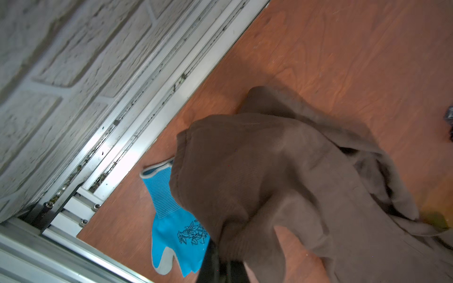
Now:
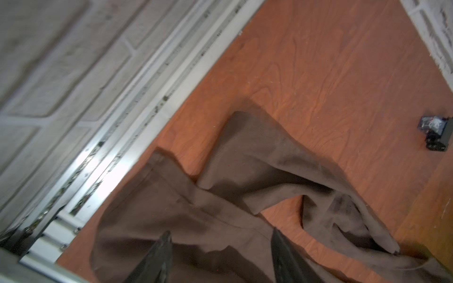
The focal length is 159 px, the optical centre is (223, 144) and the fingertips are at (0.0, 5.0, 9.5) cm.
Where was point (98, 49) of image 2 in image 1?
[123, 14]
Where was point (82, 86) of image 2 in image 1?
[104, 56]
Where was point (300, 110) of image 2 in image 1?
[324, 94]
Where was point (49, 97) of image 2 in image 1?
[73, 64]
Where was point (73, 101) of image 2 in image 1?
[94, 73]
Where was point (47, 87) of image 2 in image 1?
[71, 52]
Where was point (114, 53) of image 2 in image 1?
[137, 20]
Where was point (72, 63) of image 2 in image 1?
[96, 27]
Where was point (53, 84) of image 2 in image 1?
[78, 50]
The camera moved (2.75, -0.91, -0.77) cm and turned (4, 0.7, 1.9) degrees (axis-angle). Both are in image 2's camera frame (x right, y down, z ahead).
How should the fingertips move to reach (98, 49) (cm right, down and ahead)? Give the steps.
In image 1: (123, 14)
Lens distortion: small
Without the rotation = (123, 14) rotated by (-4, -0.7, -1.9) degrees = (122, 34)
Shift in x = 122 − 98 = 24 px
Pixels from centre = 122 − 223 = -101 px
Depth = (focal length × move right − pixels from centre × move ahead) ÷ shift = (159 × 2.75 − (-101) × (-0.77)) ÷ 24 = (437.25 − 77.77) ÷ 24 = 359.48 ÷ 24 = 15.0 cm
Right of the camera ≈ -11.8 cm
Down from the camera ≈ -8.4 cm
Offset = (right, down, depth) − fingertips = (-11.8, -8.4, 15.0) − (0.0, 5.0, 9.5) = (-11.8, -13.4, 5.5) cm
If I closed now, would that point be between the fingertips? no
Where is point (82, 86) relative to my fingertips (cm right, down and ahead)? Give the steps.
In image 1: (104, 56)
Lens distortion: small
Without the rotation = (104, 56) rotated by (-4, -0.7, -1.9) degrees = (102, 73)
Shift in x = 102 − 82 = 20 px
Pixels from centre = 102 − 223 = -121 px
Depth = (focal length × move right − pixels from centre × move ahead) ÷ shift = (159 × 2.75 − (-121) × (-0.77)) ÷ 20 = (437.25 − 93.17) ÷ 20 = 344.08 ÷ 20 = 17.2 cm
Right of the camera ≈ -15.3 cm
Down from the camera ≈ -5.9 cm
Offset = (right, down, depth) − fingertips = (-15.3, -5.9, 17.2) − (0.0, 5.0, 9.5) = (-15.3, -10.9, 7.7) cm
If I closed now, would that point be between the fingertips? no
